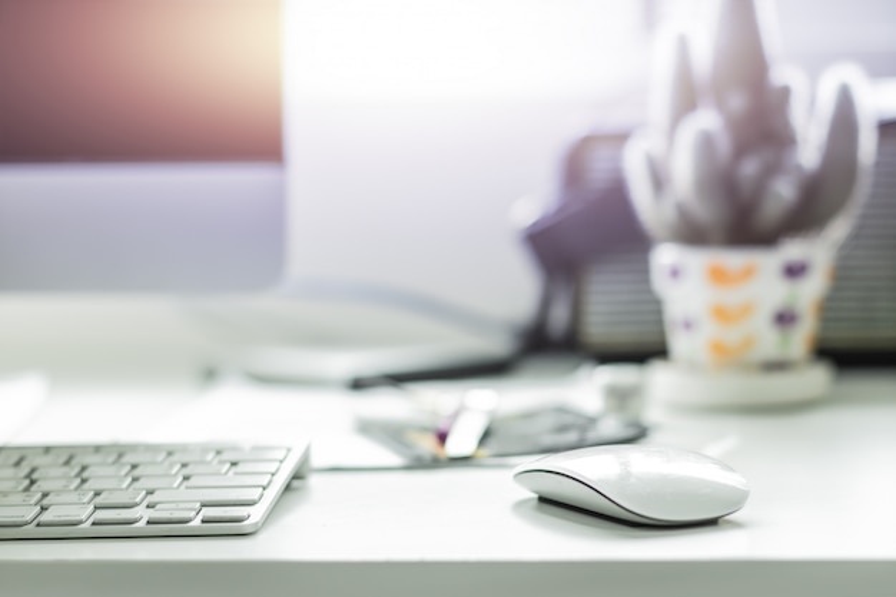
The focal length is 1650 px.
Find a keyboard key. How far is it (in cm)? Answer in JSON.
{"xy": [209, 496], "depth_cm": 62.1}
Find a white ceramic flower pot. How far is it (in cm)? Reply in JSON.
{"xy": [742, 302], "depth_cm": 89.2}
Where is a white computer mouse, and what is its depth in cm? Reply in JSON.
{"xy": [637, 484], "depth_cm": 61.0}
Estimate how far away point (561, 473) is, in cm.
62.7
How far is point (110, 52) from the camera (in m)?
0.867
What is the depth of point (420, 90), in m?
1.214
